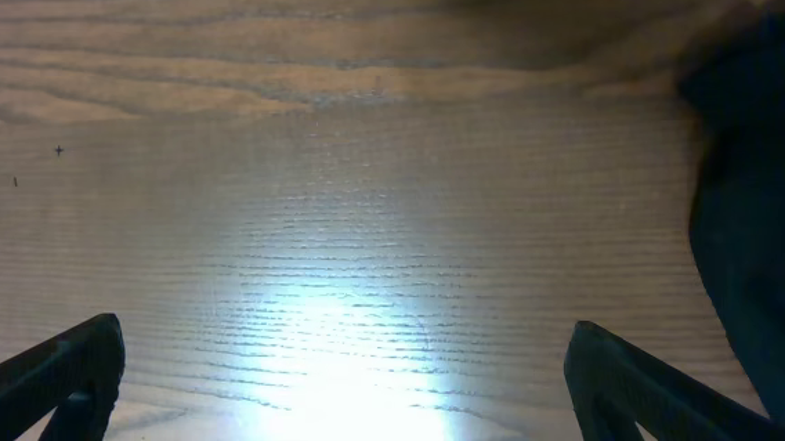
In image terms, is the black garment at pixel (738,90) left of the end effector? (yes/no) no
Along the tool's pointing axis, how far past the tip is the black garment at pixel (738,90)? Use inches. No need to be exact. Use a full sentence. Counting only the direction the gripper points, the black garment at pixel (738,90) is ahead of the jaw tips by 5in.
